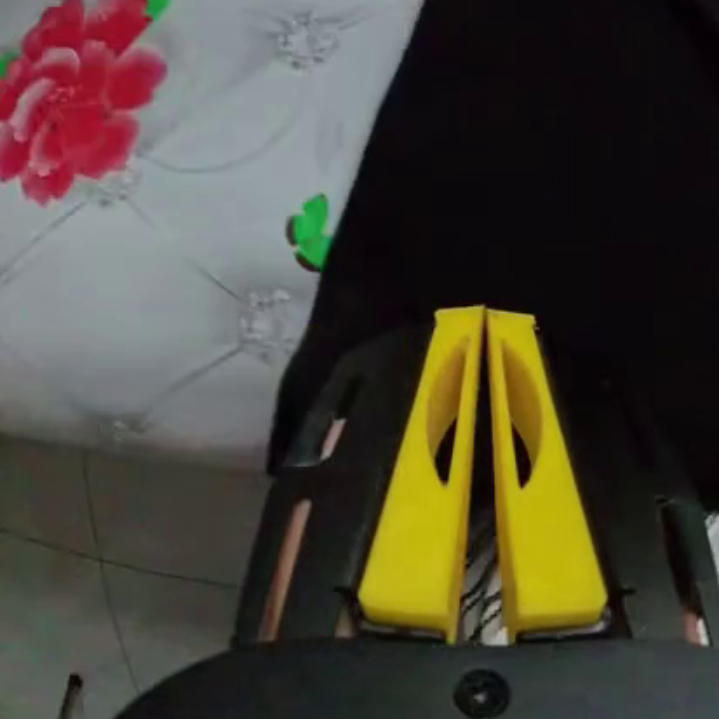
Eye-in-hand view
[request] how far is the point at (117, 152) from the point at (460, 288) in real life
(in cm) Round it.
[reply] 23 centimeters.
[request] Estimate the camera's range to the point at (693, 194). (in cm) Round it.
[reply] 23 centimeters.
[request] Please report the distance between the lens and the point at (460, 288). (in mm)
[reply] 251 millimeters.
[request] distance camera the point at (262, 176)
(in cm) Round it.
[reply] 26 centimeters.
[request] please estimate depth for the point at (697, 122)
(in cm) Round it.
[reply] 22 centimeters.
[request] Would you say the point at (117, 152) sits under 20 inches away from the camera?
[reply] Yes.
